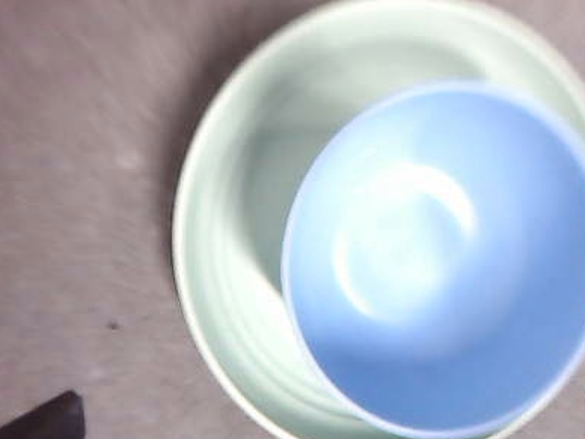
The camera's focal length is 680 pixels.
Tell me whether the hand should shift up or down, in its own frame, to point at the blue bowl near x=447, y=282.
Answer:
down
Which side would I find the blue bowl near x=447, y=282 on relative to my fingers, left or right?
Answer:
right
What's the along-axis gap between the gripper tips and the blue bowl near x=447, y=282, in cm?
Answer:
18.7 centimeters
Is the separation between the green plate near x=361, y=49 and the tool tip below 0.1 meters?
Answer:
nope
